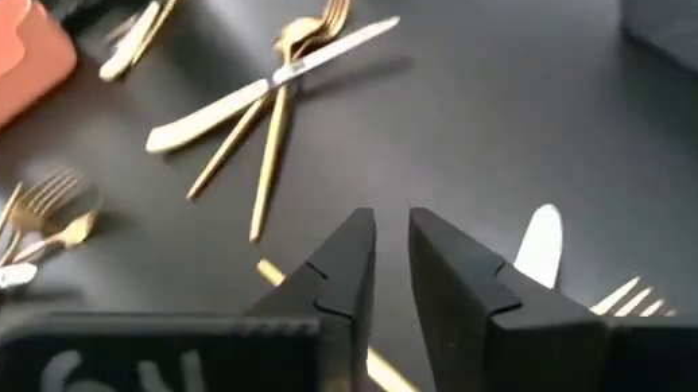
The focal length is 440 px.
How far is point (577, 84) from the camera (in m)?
0.239
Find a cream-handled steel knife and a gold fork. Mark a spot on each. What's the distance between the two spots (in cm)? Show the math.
Cream-handled steel knife: at (174, 135), depth ≈ 33.9 cm
Gold fork: at (336, 22), depth ≈ 34.8 cm
Offset across the image ≈ 15.5 cm
Depth offset = 34.8 - 33.9 = 0.9 cm
Straight-line distance = √(offset across the image² + depth offset²) = √(15.5² + 0.9²) = 15.5 cm
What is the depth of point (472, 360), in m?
0.066
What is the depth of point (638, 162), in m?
0.204
